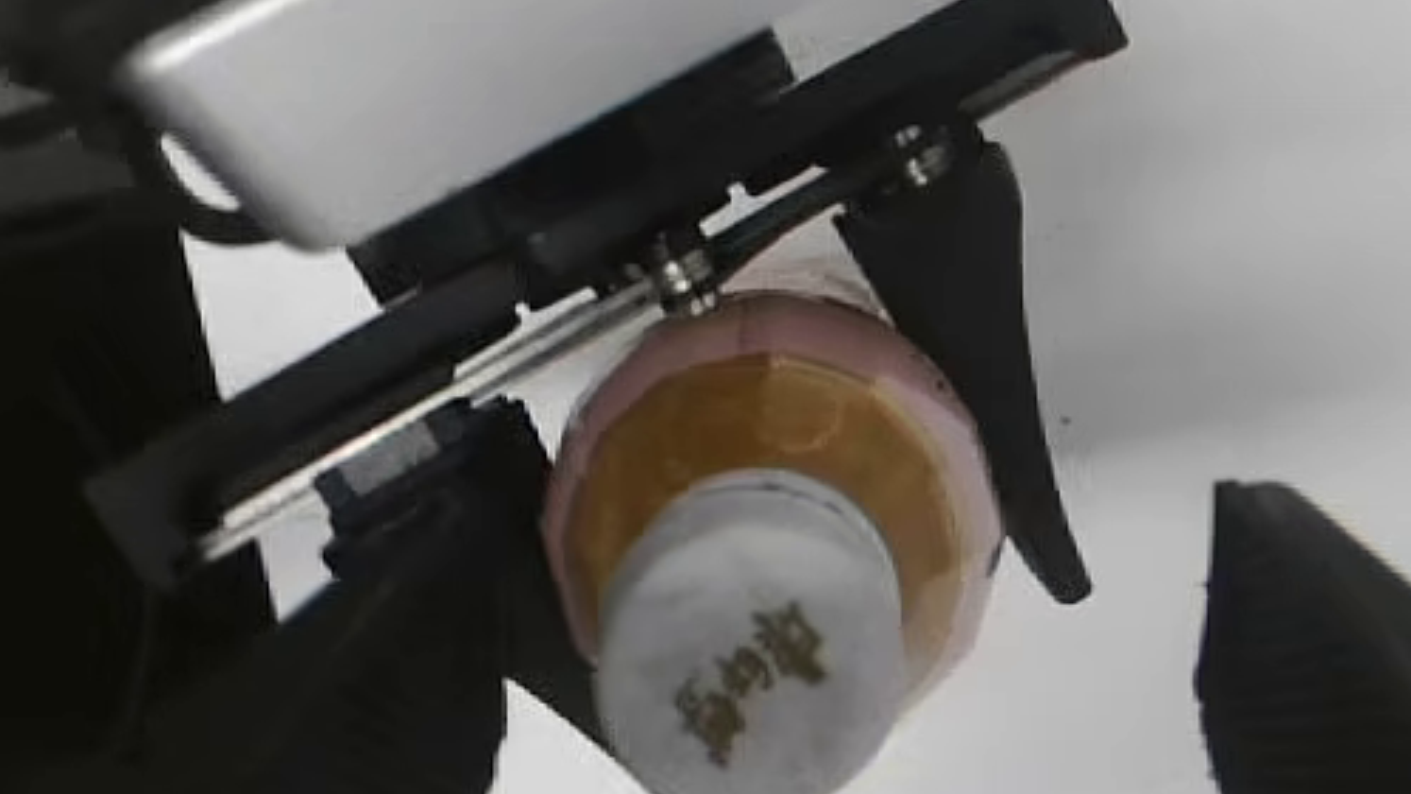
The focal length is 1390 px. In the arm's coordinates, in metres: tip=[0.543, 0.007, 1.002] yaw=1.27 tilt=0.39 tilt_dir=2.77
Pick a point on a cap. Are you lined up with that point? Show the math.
Cap: at (749, 670)
Going straight down, the gripper lands at: (855, 555)
Error right in the image: about -0.010 m
Error up in the image: about -0.011 m
Image right, in the arm's axes = (cos(yaw), sin(yaw)) = (cos(1.27), sin(1.27)) = (0.296, 0.955)
Image up, in the arm's axes = (-sin(yaw), cos(yaw)) = (-0.955, 0.296)
Move = error right * image right + error up * image up = -0.010 * (0.296, 0.955) + (-0.011) * (-0.955, 0.296) = (0.008, -0.013) m
Goal = tip + move = (0.543, 0.007) + (0.008, -0.013) = (0.551, -0.006) m
Length of the move = sqrt(0.008^2 + (-0.013)^2) = 0.015 m
Lined up (within 0.02 m)? 0.015 < 0.02, so yes
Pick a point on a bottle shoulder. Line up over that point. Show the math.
Bottle shoulder: at (783, 426)
Going straight down, the gripper lands at: (855, 555)
Error right in the image: about -0.007 m
Error up in the image: about 0.007 m
Image right, in the arm's axes = (cos(yaw), sin(yaw)) = (cos(1.27), sin(1.27)) = (0.296, 0.955)
Image up, in the arm's axes = (-sin(yaw), cos(yaw)) = (-0.955, 0.296)
Move = error right * image right + error up * image up = -0.007 * (0.296, 0.955) + 0.007 * (-0.955, 0.296) = (-0.009, -0.005) m
Goal = tip + move = (0.543, 0.007) + (-0.009, -0.005) = (0.534, 0.002) m
Length of the move = sqrt((-0.009)^2 + (-0.005)^2) = 0.010 m
Lined up before moving (within 0.02 m)? 0.010 < 0.02, so yes
